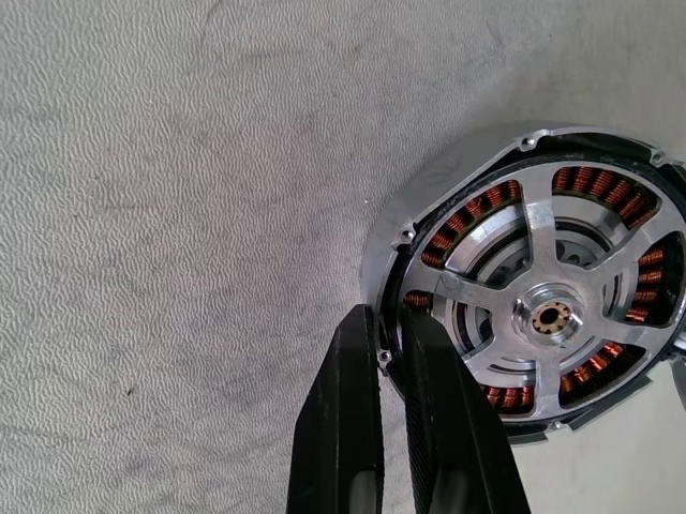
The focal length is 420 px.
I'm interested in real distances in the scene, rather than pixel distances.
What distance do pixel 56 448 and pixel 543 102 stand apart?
0.577 ft

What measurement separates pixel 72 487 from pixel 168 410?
3.0cm

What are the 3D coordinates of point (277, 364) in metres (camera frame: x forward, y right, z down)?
(0.122, -0.018, 0.032)

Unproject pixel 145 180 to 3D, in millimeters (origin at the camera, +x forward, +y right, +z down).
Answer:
(97, -45, -17)

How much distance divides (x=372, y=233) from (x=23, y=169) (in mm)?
83

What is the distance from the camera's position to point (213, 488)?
0.124 meters

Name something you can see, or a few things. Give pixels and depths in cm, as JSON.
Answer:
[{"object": "spoked rotor", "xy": [541, 313], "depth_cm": 10.2}, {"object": "motor housing", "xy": [386, 252], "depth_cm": 9.7}]

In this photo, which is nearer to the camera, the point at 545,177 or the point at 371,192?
the point at 545,177

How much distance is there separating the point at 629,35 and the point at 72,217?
0.631 feet

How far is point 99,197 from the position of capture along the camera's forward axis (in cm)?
9.4

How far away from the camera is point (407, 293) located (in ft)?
0.321

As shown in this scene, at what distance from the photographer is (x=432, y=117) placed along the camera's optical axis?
4.89 inches

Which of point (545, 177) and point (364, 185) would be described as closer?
point (545, 177)

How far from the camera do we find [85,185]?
9.2cm

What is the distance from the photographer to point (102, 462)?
0.108 metres

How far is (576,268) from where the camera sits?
98 millimetres

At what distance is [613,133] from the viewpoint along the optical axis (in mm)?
92
